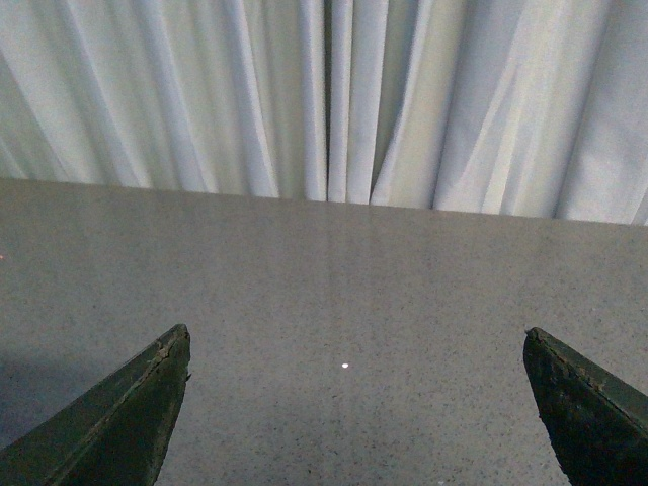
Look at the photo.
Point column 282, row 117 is 5 in above the tabletop.
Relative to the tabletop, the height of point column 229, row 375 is 0 in.
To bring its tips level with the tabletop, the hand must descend 9 in.
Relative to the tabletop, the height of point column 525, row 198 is 1 in.
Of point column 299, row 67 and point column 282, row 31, point column 299, row 67 is lower.
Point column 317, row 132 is 5 in above the tabletop.
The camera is 12 in above the tabletop.
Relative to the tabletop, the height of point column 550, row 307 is 0 in.
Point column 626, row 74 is 8 in above the tabletop.
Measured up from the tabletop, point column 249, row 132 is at 5 in.
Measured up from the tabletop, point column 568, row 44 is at 10 in.
